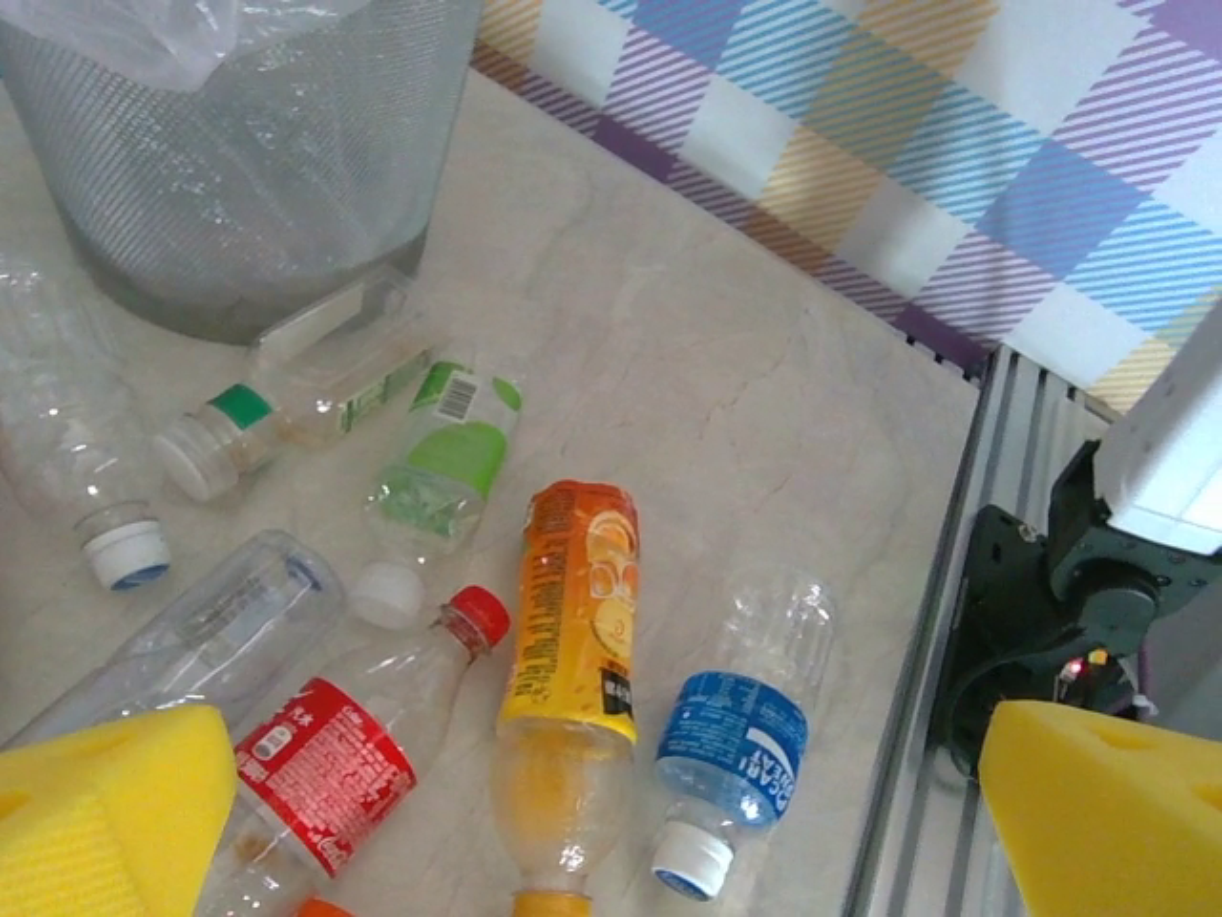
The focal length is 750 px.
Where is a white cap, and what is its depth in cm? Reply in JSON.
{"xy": [694, 858], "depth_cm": 31.4}
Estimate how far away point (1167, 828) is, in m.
0.064
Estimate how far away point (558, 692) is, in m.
0.318
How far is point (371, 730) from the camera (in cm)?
28.7
